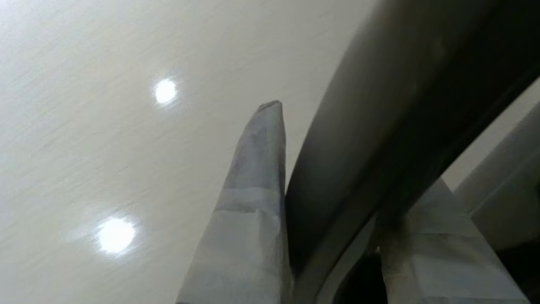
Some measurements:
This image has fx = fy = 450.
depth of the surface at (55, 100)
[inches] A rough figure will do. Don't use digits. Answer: seventeen inches
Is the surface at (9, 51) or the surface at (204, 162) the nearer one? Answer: the surface at (204, 162)
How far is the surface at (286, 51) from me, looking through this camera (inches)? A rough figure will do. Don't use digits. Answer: seventeen inches
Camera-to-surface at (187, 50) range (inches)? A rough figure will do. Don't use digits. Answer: seventeen inches
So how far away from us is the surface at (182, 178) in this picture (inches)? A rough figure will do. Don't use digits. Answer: fifteen inches
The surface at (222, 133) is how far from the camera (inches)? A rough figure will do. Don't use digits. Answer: fifteen inches
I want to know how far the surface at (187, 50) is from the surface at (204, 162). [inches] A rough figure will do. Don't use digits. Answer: five inches
